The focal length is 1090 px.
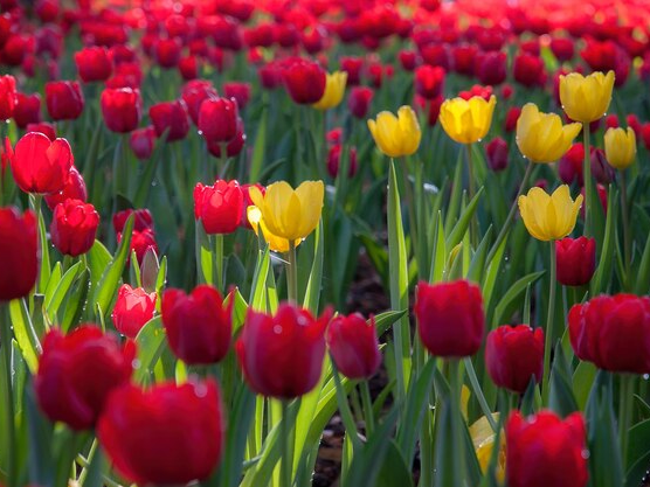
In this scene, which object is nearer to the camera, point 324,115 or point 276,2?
point 324,115

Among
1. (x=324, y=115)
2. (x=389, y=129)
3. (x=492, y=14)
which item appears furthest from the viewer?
(x=492, y=14)

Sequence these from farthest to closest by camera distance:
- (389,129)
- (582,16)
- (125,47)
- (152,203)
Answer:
(582,16) > (125,47) > (152,203) > (389,129)

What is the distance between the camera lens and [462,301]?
3.74ft

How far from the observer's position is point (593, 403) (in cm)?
133

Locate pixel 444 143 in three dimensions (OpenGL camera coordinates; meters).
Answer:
(0.37, 0.31, -3.37)

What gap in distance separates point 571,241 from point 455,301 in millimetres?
636

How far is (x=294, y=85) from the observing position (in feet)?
9.21

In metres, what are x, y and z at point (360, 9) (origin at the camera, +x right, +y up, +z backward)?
(0.18, 1.17, -5.47)

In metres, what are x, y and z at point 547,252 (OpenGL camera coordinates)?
(0.48, -0.02, -2.36)

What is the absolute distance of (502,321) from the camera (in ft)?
6.86

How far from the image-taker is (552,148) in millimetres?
1993

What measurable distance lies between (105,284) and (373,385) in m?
1.00

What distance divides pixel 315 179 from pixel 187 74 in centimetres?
130

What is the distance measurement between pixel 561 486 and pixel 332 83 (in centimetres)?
216

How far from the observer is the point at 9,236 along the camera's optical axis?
1050 millimetres

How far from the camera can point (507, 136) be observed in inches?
139

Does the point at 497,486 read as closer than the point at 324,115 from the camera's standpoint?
Yes

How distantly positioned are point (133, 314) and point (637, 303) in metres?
0.68

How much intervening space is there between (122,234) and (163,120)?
0.88m

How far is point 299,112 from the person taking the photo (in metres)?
3.61

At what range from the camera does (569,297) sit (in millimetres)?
2049

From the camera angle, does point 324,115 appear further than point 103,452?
Yes
